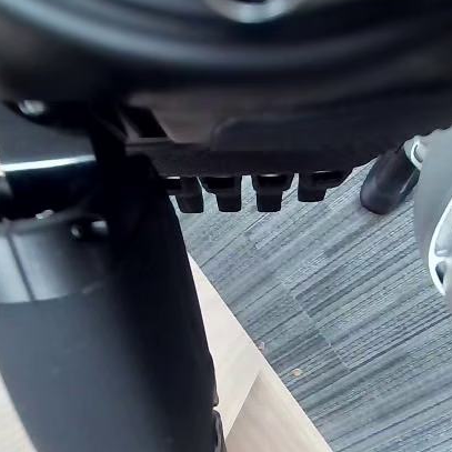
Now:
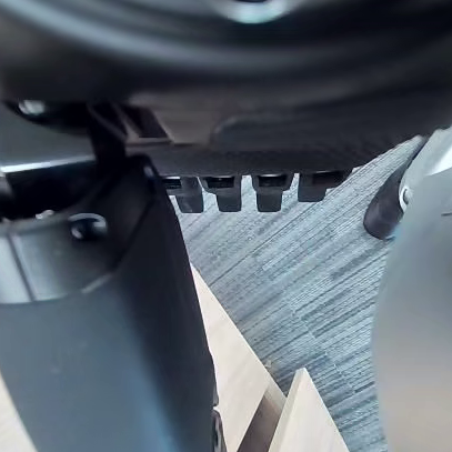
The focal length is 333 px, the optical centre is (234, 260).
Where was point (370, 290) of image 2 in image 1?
[364, 266]
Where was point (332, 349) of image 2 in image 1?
[327, 328]
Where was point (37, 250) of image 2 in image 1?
moved
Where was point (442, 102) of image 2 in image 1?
on the gripper
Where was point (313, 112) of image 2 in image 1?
on the gripper
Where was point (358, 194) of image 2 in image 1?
hidden
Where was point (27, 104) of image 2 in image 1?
on the gripper
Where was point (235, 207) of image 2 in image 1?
on the gripper
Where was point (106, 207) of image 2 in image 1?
on the gripper
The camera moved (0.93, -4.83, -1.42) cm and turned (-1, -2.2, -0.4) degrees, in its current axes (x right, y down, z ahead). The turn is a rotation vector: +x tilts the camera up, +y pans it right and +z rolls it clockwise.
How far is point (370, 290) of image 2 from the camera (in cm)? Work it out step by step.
Match in image 1: (364, 266)
Lens distortion: small
Corrected for the turn = (364, 266) rotated by (1, 2.2, 0.4) degrees = (379, 261)
Parallax in y = 261 − 290 = -29 px
Pixels from centre = 261 − 260 = 1 px
Depth = (focal length × move down − pixels from centre × move ahead) ÷ parallax = (333 × (-4.83) − 1 × (-1.42)) ÷ (-29) = (-1608.39 − (-1.42)) ÷ (-29) = -1606.97 ÷ (-29) = 55.4 cm
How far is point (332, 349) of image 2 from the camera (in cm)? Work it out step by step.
Match in image 1: (327, 328)
Lens distortion: small
Corrected for the turn = (327, 328) rotated by (1, 2.2, 0.4) degrees = (340, 323)
Parallax in y = 323 − 349 = -26 px
Pixels from centre = 323 − 260 = 63 px
Depth = (focal length × move down − pixels from centre × move ahead) ÷ parallax = (333 × (-4.83) − 63 × (-1.42)) ÷ (-26) = (-1608.39 − (-89.46)) ÷ (-26) = -1518.93 ÷ (-26) = 58.4 cm
